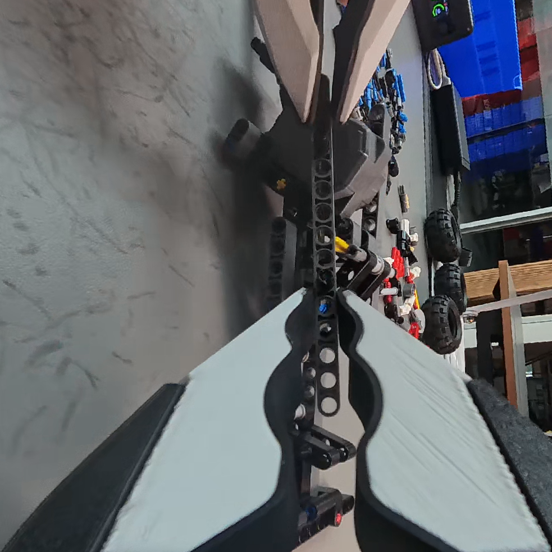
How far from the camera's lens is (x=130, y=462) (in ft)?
0.252

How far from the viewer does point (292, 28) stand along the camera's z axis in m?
0.142

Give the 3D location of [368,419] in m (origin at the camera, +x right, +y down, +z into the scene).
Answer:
(0.022, 0.033, 0.099)

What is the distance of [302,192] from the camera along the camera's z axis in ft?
0.571

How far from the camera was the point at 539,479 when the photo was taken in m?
0.066

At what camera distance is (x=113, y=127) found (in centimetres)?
14.6

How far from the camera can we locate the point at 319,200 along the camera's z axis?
15.3 centimetres

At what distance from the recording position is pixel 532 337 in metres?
3.423

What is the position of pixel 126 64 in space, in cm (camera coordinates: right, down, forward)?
(-4.3, -6.2, 15.5)

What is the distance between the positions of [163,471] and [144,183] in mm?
100

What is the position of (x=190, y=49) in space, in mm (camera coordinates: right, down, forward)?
(-29, -80, 184)

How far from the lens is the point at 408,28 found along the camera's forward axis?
1.687 ft

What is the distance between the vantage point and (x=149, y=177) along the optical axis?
15.4 cm
